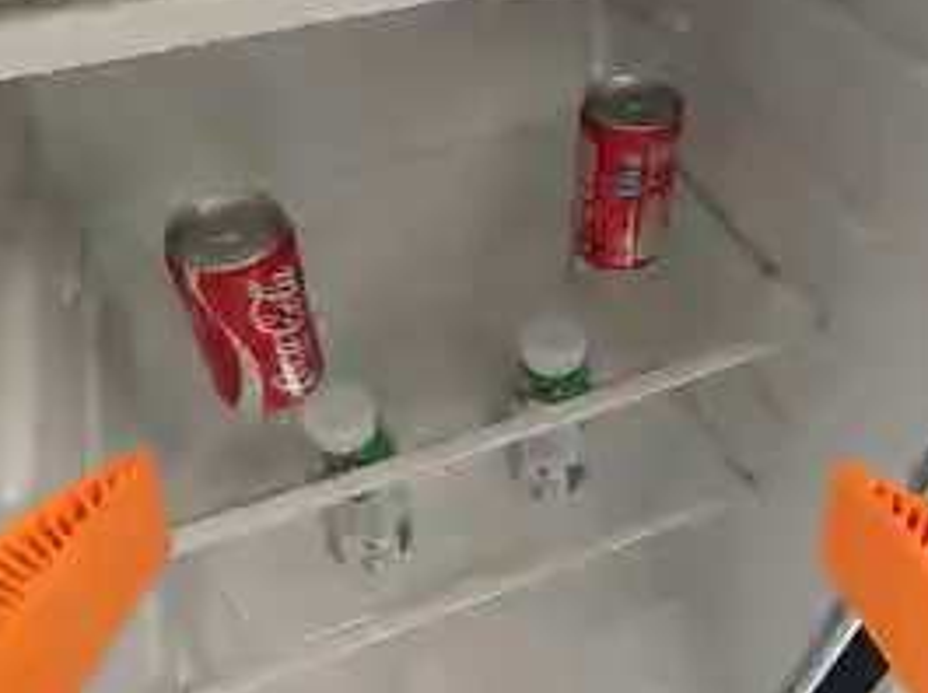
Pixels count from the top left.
the red can at (236,257) how wide
=> 5.3 centimeters.
Quick one: depth of the red can at (236,257)?
=> 37.0 centimeters.
Can u tell how long the red can at (236,257) is
=> 11.1 centimeters.
